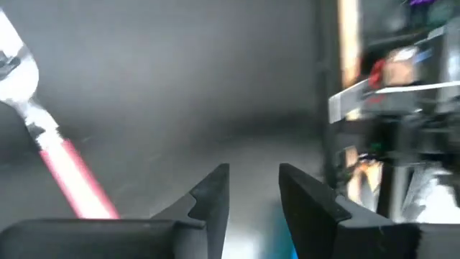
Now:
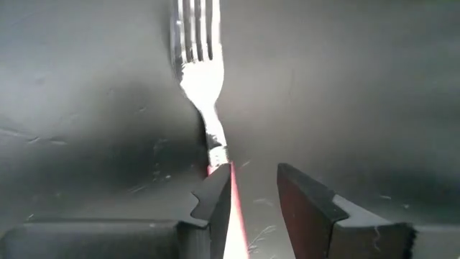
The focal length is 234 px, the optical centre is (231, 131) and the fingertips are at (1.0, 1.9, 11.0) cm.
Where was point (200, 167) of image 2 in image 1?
[35, 150]
